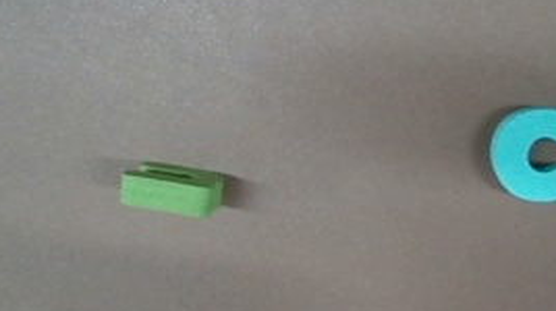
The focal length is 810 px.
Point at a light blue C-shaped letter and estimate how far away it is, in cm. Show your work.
Pixel: (536, 183)
Opposite edges: (530, 199), (537, 108)
Size in pixels = √((537 − 530)² + (199 − 108)²) = 91 px
True size ≈ 2.4 cm
Depth = focal length × true size / size in pixels = 810 × 2.4 / 91 = 21.4 cm
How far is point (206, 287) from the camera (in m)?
0.231
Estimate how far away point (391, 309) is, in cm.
22.9
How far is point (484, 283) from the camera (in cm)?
22.6
